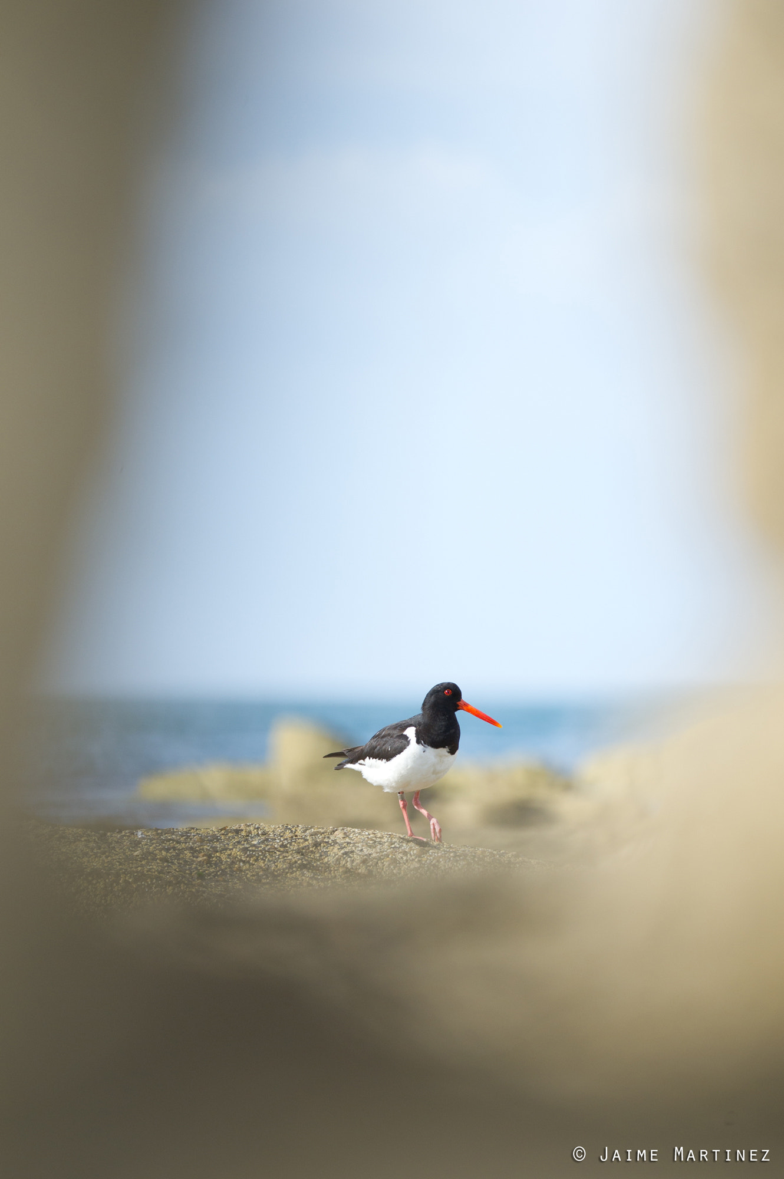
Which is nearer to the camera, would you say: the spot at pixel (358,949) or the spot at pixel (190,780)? spot at pixel (358,949)
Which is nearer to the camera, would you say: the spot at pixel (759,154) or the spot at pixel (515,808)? spot at pixel (759,154)
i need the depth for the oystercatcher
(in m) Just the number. 2.32
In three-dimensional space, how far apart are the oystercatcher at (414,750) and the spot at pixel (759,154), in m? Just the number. 1.27
